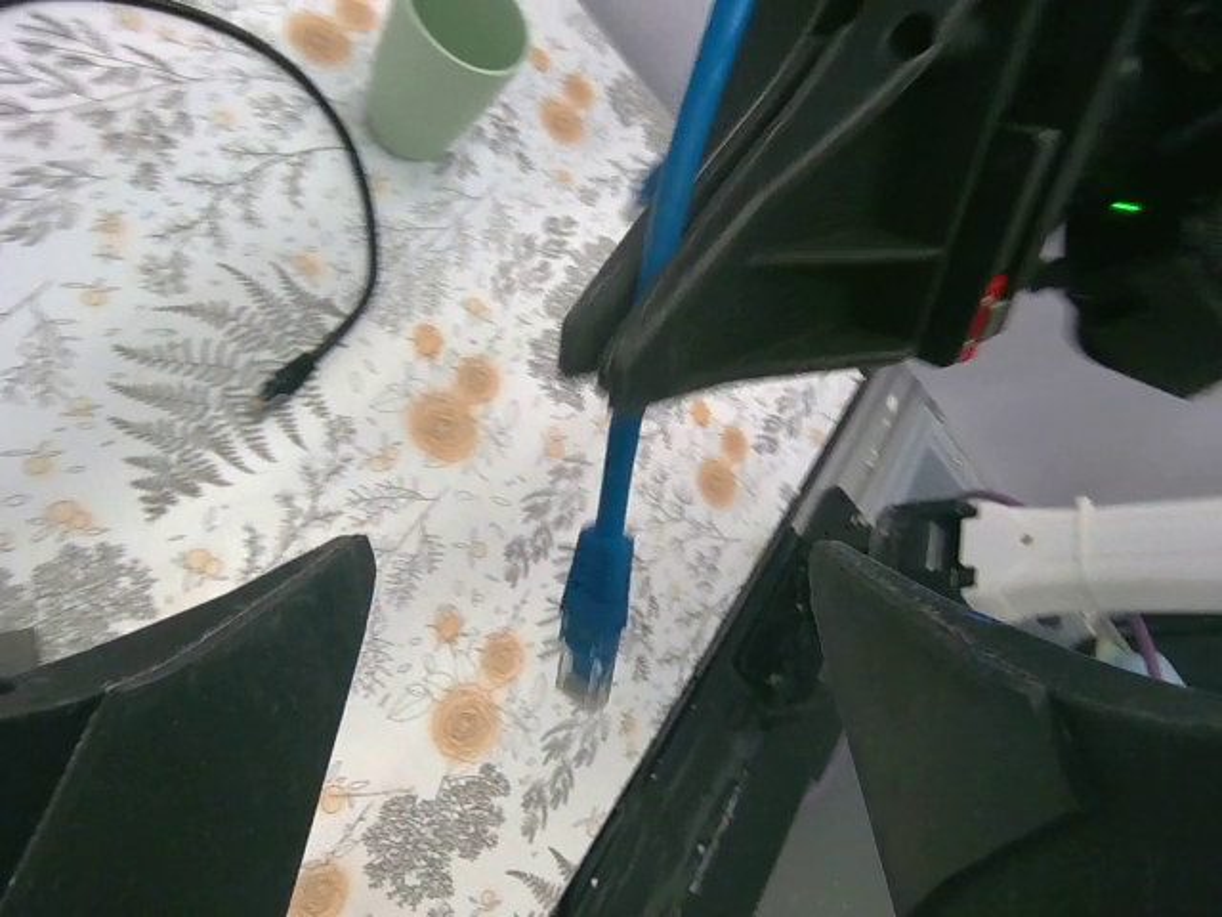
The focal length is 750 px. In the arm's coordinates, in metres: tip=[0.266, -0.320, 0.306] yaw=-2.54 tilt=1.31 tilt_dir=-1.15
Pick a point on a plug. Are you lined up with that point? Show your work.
Plug: pixel (594, 619)
Going straight down, the gripper lands at: (585, 557)
Error right in the image ≈ 0.008 m
Error up in the image ≈ -0.010 m
Image right, in the arm's axes = (cos(yaw), sin(yaw)) = (cos(-2.54), sin(-2.54)) = (-0.824, -0.566)
Image up, in the arm's axes = (-sin(yaw), cos(yaw)) = (0.566, -0.824)
Move = error right * image right + error up * image up = 0.008 * (-0.824, -0.566) + (-0.010) * (0.566, -0.824) = (-0.012, 0.004) m
Target = tip + move = (0.266, -0.320) + (-0.012, 0.004) = (0.254, -0.316) m
Distance to move = sqrt((-0.012)^2 + 0.004^2) = 0.013 m
Lined up (within 0.02 m)? 0.013 < 0.02, so yes
